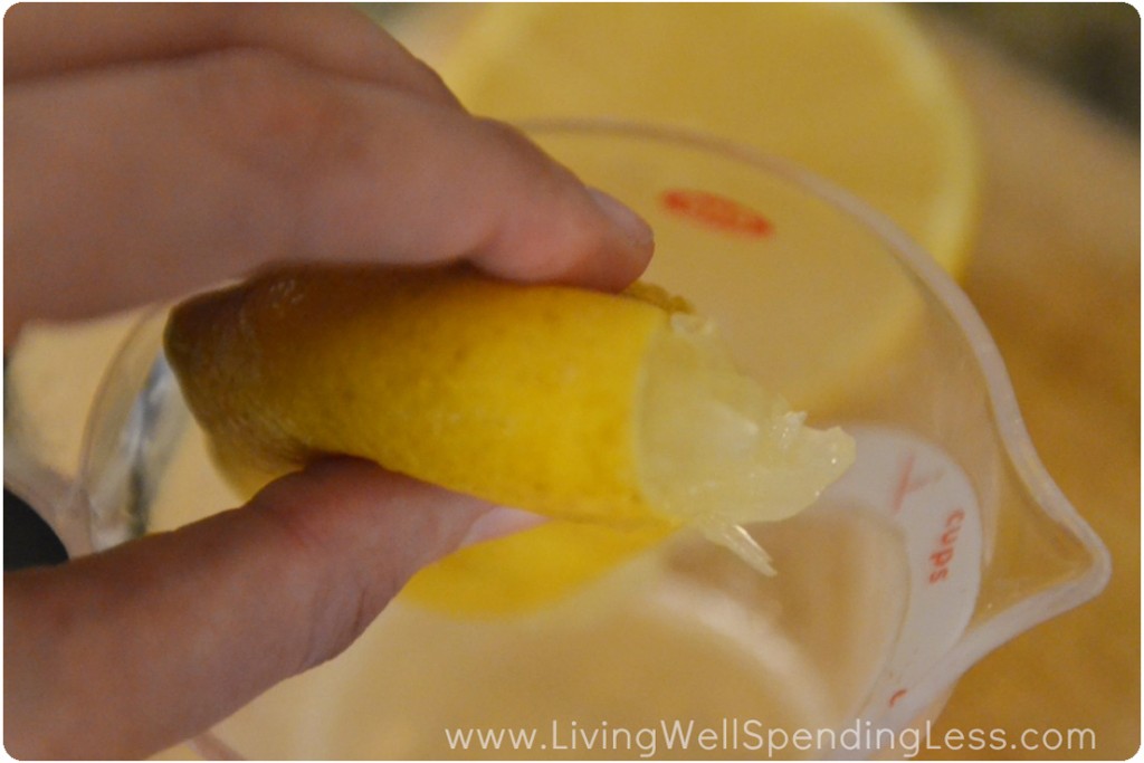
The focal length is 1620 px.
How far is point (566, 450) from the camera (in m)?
0.15
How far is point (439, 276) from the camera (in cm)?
16.5
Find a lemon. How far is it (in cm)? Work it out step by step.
Position in the image: (503, 415)
Edges: (164, 340), (835, 477)
Span in pixels = √((835 − 164)² + (477 − 340)²) = 685 px
Physical span ≈ 6.8 cm
Depth = focal length × physical span ÷ span in pixels = 1620 × 6.8 ÷ 685 = 16.1 cm
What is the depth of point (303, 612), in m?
0.17
